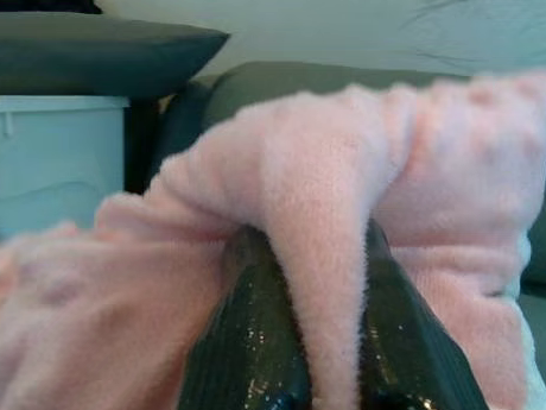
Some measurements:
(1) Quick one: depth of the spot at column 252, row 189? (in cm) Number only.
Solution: 8.4
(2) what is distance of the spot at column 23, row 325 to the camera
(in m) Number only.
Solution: 0.100
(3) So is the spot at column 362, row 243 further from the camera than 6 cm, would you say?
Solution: Yep
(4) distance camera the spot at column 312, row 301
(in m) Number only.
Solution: 0.064
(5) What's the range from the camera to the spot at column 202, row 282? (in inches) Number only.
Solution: 4.0
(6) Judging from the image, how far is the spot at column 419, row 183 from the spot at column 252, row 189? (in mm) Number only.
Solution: 41
